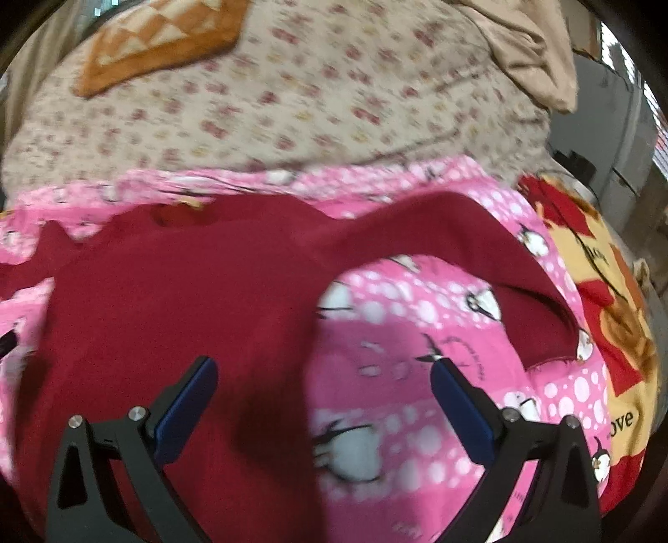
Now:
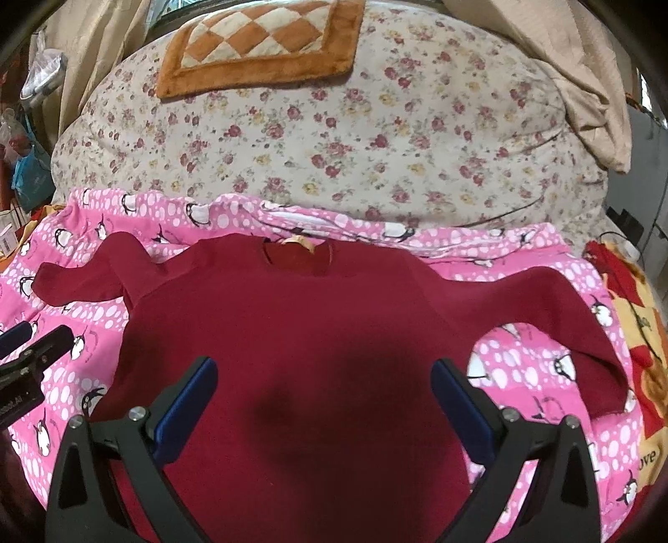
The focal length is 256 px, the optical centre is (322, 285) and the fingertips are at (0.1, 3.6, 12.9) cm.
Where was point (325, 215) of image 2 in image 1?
[211, 174]
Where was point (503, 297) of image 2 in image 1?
[391, 226]
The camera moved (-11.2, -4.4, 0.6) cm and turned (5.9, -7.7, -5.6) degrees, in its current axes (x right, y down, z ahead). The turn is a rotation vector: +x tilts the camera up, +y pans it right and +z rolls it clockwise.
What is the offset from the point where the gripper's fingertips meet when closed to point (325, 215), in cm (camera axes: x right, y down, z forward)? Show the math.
Same point in image 1: (211, 174)
Lens distortion: too large to triangulate
Depth by eye: about 36.1 cm
Right of the camera: about 0.4 cm
Down from the camera: about -10.1 cm
Offset = (right, down, depth) - fingertips = (0.4, -10.1, 36.1) - (0.1, 3.6, 12.9) = (0.3, -13.7, 23.2) cm
Would closing now pinch that exact spot? no
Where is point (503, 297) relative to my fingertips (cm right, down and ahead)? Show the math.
Same point in image 1: (391, 226)
Lens distortion: too large to triangulate
Depth by eye: about 25.5 cm
Right of the camera: about 22.0 cm
Down from the camera: about 1.5 cm
Offset = (right, down, depth) - fingertips = (22.0, 1.5, 25.5) - (0.1, 3.6, 12.9) = (21.9, -2.1, 12.6) cm
Would closing now pinch that exact spot? no
